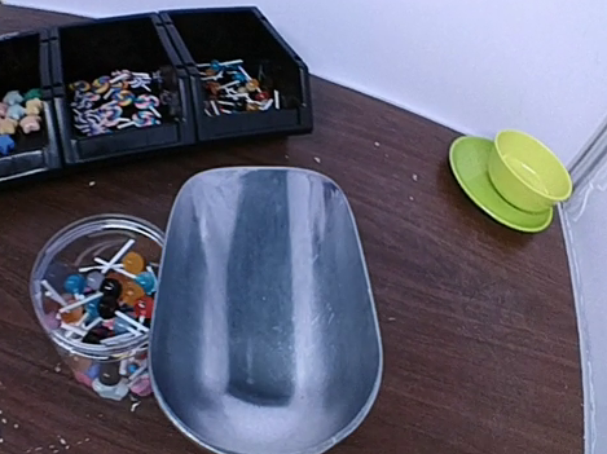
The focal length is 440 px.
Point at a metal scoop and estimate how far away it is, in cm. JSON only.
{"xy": [264, 357], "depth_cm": 13.0}
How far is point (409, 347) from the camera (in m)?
0.34
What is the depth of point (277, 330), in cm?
13.4
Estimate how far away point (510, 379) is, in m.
0.34
